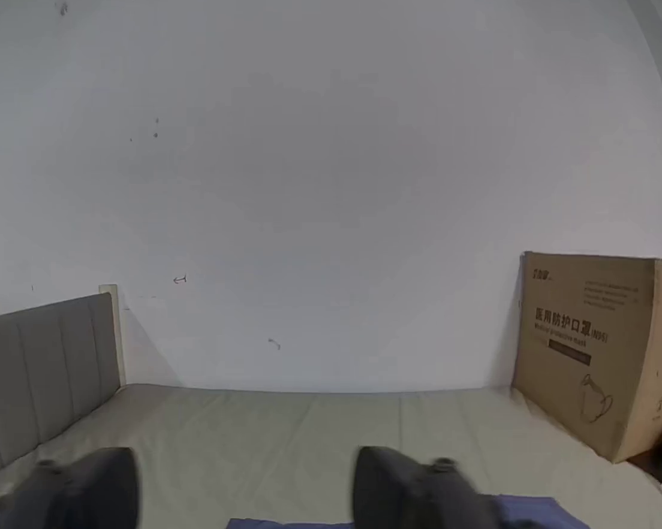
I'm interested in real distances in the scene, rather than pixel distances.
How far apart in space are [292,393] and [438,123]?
110.9cm

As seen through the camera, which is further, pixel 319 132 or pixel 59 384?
pixel 319 132

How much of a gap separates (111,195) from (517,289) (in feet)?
5.243

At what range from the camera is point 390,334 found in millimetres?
1191

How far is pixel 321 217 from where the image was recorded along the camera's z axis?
116.1 centimetres

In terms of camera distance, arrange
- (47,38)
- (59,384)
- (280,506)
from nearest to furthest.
(280,506) → (59,384) → (47,38)

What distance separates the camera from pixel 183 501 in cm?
50.1

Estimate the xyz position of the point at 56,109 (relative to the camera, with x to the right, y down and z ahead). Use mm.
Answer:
(-1131, -734, 1058)

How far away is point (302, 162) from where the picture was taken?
115.1cm

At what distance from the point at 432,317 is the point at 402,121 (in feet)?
2.297

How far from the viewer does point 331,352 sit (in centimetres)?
117.5

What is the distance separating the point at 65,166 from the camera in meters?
1.073

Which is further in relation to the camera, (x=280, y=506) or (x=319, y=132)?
(x=319, y=132)

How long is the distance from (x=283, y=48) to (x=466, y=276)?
1.066 meters

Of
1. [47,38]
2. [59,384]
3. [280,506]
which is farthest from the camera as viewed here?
[47,38]

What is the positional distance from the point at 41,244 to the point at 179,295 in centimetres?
69.5

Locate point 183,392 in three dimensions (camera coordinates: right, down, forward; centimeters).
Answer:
(-50.4, 45.0, 105.6)

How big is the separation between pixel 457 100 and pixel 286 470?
1.335m

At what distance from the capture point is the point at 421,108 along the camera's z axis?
1179 mm

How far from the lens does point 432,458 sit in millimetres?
728

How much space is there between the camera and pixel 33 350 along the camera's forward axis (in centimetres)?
60.8

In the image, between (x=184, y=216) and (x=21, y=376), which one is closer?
(x=21, y=376)

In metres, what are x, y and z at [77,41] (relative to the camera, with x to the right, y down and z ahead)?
(-1.067, -1.100, 1.054)
